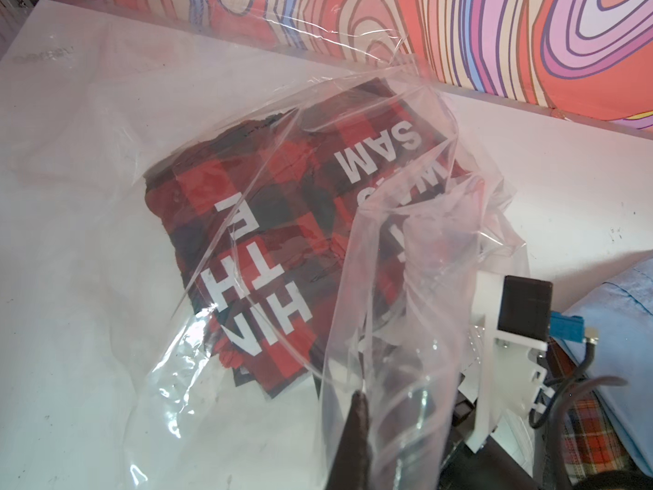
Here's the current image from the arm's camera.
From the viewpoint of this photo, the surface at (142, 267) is 33.8 centimetres away.
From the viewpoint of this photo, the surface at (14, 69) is 40.0 centimetres away.
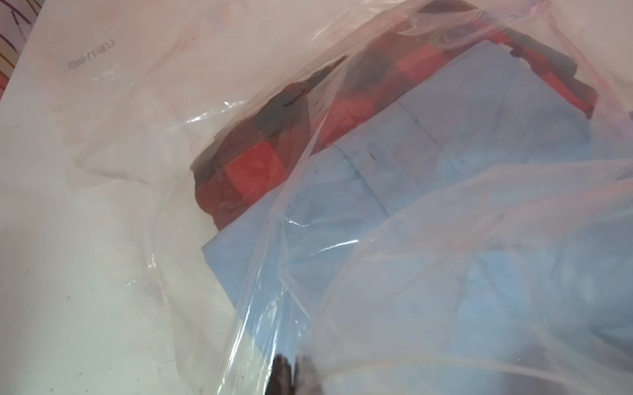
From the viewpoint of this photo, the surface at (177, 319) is 29.7 centimetres away.
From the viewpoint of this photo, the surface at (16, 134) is 36.1 centimetres away.
